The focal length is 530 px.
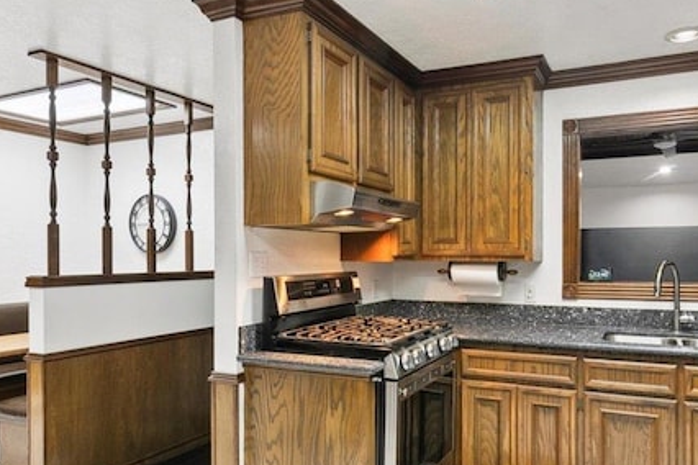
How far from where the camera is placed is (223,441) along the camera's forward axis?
233cm

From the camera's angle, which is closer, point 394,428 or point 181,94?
point 394,428

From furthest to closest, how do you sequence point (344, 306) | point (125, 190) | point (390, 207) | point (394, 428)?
1. point (125, 190)
2. point (344, 306)
3. point (390, 207)
4. point (394, 428)

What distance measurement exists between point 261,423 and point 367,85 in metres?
1.68

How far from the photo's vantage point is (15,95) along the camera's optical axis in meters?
4.03

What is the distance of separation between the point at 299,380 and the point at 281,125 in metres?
1.07

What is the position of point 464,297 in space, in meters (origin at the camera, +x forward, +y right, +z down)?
(3.33, 0.74, 0.42)

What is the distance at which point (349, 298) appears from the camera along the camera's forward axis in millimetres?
3012

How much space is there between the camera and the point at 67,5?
8.28 ft

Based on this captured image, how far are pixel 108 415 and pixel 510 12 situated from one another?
3112mm

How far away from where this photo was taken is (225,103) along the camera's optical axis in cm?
239

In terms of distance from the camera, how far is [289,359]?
2227 millimetres

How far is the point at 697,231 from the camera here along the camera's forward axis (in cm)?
282

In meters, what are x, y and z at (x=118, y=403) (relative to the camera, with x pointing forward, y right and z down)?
(3.35, -1.38, 1.04)

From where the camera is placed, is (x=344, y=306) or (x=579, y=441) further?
(x=344, y=306)

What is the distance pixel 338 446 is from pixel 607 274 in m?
1.91

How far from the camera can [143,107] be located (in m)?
4.31

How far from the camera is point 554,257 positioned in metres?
3.09

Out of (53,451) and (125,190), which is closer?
(53,451)

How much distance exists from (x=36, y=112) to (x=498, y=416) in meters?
4.19

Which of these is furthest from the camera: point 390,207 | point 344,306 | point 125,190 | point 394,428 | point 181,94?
point 125,190

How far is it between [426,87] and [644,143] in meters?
1.32

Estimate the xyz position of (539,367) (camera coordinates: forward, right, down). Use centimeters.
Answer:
(251, 94, 66)
